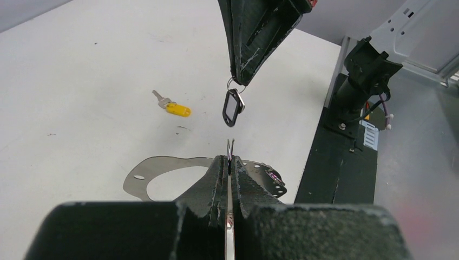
To pick up the black plastic key tag at (233, 106), how wide is it across? Answer in mm. Digits only.
20
Which is the more faraway one, the yellow tag at (174, 108) or the black plastic key tag at (233, 106)?
yellow tag
How long is the black plastic key tag at (233, 106) in reality? Answer in mm. Digits only.
36
Between the yellow tag at (174, 108) and the black plastic key tag at (233, 106), what's the distance? Answer in mm. Digits only.
250
